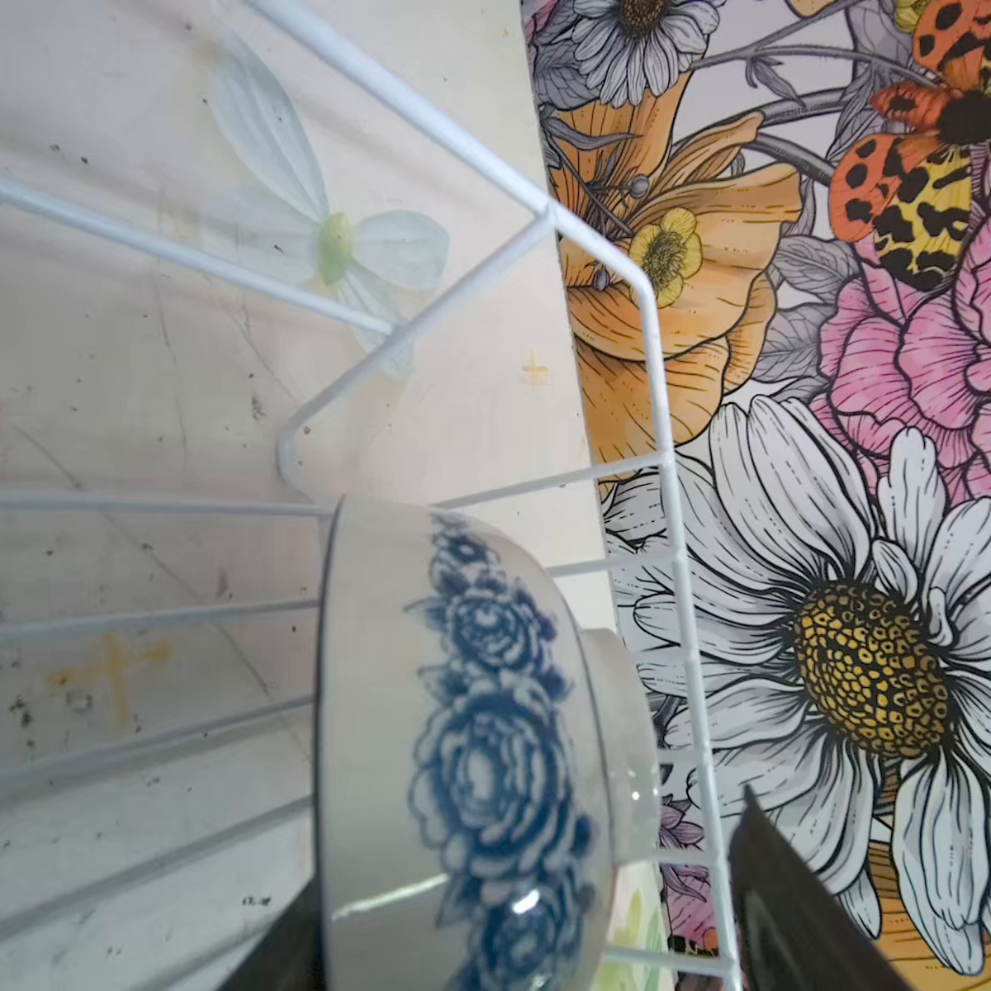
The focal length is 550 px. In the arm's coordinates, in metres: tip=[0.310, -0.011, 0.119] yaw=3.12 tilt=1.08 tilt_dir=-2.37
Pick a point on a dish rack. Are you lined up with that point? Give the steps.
Dish rack: pixel (151, 745)
Going straight down, the gripper lands at: (238, 767)
Error right in the picture ~ -0.023 m
Error up in the picture ~ 0.009 m
Picture right, in the arm's axes = (cos(yaw), sin(yaw)) = (cos(3.12), sin(3.12)) = (-1.000, 0.022)
Picture up, in the arm's axes = (-sin(yaw), cos(yaw)) = (-0.022, -1.000)
Move = error right * picture right + error up * picture up = -0.023 * (-1.000, 0.022) + 0.009 * (-0.022, -1.000) = (0.023, -0.010) m
New position = tip + move = (0.310, -0.011) + (0.023, -0.010) = (0.333, -0.021) m
Length of the move = sqrt(0.023**2 + (-0.010)**2) = 0.025 m
Lined up (within 0.02 m)? 0.025 >= 0.02, so no
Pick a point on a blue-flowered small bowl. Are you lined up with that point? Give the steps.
Blue-flowered small bowl: pixel (487, 779)
Going straight down, the gripper lands at: (238, 767)
Error right in the picture ~ -0.029 m, ignoring height (the point only appears right of the landing spot because of the viewpoint)
Error up in the picture ~ 0.015 m, ignoring height (the point only appears below the landing spot because of the viewpoint)
Picture right, in the arm's axes = (cos(yaw), sin(yaw)) = (cos(3.12), sin(3.12)) = (-1.000, 0.022)
Picture up, in the arm's axes = (-sin(yaw), cos(yaw)) = (-0.022, -1.000)
Move = error right * picture right + error up * picture up = -0.029 * (-1.000, 0.022) + 0.015 * (-0.022, -1.000) = (0.029, -0.016) m
New position = tip + move = (0.310, -0.011) + (0.029, -0.016) = (0.339, -0.027) m
Length of the move = sqrt(0.029**2 + (-0.016)**2) = 0.033 m
Lined up (within 0.02 m)? 0.033 >= 0.02, so no
